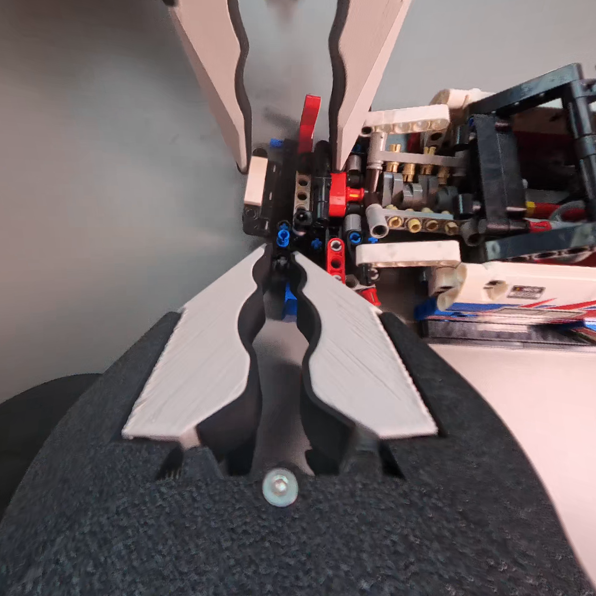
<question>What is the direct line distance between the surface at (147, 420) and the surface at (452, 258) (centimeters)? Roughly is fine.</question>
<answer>roughly 12 cm</answer>
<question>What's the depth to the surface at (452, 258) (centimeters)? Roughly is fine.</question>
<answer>It's about 13 cm away.</answer>
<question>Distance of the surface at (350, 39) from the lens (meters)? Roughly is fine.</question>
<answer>The surface at (350, 39) sits about 0.11 m away.</answer>
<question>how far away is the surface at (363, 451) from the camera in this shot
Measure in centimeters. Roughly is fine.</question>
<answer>6 cm.</answer>
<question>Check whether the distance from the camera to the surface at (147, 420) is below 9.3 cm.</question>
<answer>Yep</answer>
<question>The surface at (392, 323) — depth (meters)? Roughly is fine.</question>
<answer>About 0.09 m from the camera.</answer>
